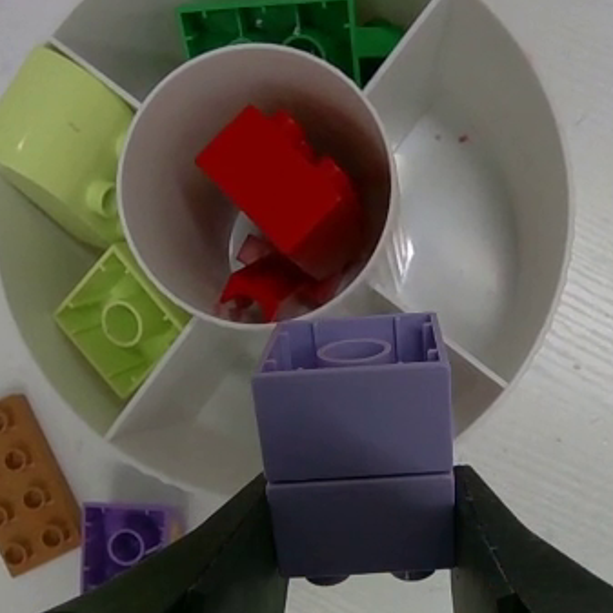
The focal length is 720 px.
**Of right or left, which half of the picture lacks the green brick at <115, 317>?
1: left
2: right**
2

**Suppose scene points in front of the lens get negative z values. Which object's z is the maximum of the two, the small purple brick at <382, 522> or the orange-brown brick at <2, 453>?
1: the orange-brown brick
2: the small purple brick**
2

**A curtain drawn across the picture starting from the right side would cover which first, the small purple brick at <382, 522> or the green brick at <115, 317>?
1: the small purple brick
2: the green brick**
1

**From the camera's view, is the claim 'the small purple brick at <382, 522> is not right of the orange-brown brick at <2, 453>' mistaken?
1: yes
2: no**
1

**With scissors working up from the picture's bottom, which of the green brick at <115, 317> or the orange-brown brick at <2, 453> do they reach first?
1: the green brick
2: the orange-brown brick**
2

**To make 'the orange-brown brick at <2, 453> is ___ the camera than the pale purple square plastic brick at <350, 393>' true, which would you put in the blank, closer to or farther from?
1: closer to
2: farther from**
2

